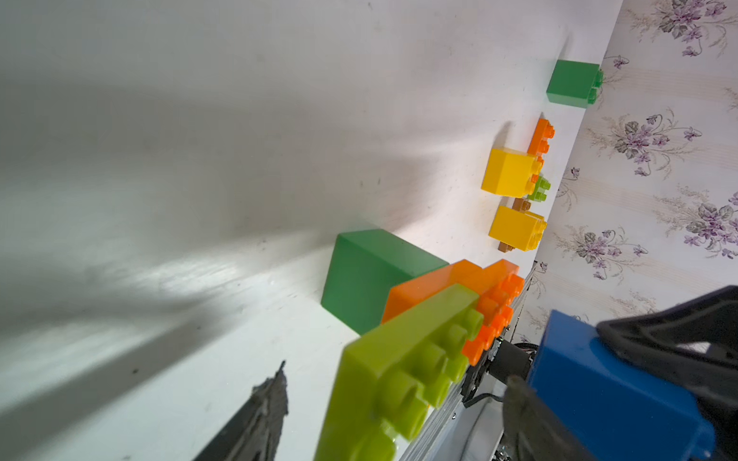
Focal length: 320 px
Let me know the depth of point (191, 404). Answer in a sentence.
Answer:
From where the picture was taken, point (191, 404) is about 4.3 inches away.
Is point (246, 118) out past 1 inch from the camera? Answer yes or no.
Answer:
yes
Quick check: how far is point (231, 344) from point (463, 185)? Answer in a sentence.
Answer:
The real-world distance between point (231, 344) and point (463, 185) is approximately 6.7 inches.
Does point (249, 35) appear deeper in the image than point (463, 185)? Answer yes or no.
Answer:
no
